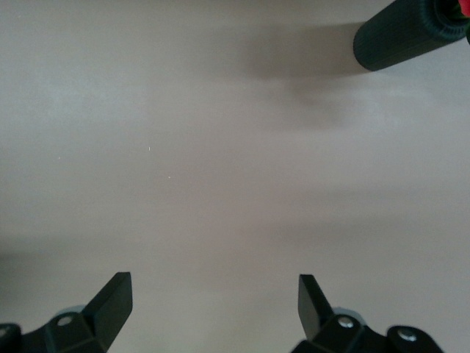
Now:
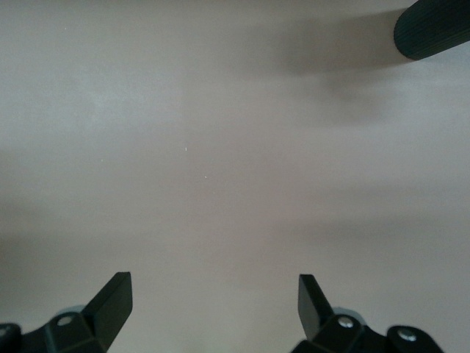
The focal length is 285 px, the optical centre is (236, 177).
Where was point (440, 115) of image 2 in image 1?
[394, 123]
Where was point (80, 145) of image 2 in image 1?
[35, 142]
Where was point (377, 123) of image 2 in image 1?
[337, 129]
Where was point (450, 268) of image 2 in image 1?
[401, 267]
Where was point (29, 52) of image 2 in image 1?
out of view
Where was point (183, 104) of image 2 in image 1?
[147, 103]
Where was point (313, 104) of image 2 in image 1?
[277, 108]
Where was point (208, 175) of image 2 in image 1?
[171, 175]
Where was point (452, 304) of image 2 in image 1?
[402, 300]
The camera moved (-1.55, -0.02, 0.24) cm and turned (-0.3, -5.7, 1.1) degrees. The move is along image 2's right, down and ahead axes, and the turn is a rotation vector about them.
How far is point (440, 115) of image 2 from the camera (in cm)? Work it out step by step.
In image 1: (394, 123)
Lens distortion: small
Without the rotation = (394, 123) rotated by (0.3, 5.7, -1.1) degrees = (432, 114)
Parallax in x = 432 − 440 = -8 px, too small to triangulate
Estimated depth ≈ 54.6 cm
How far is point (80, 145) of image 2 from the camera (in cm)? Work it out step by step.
In image 1: (35, 142)
Lens distortion: small
Without the rotation = (35, 142) rotated by (0.3, 5.7, -1.1) degrees = (74, 146)
Parallax in x = 74 − 80 = -6 px, too small to triangulate
Estimated depth ≈ 57.1 cm
